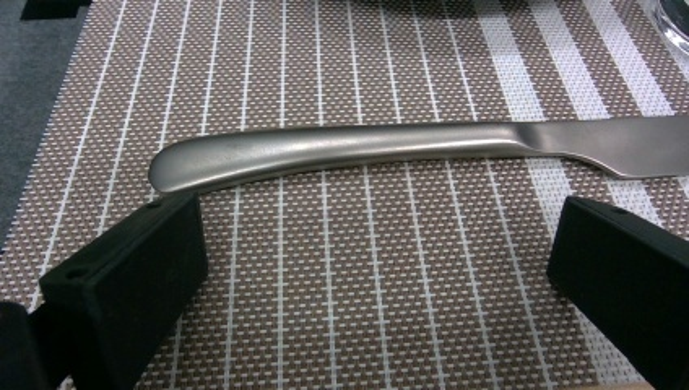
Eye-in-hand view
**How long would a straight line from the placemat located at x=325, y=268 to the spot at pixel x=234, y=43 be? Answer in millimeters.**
Approximately 90 mm.

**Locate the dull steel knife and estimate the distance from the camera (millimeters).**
x=421, y=147, 106 mm

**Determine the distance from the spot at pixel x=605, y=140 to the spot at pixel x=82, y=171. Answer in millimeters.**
Approximately 161 mm.

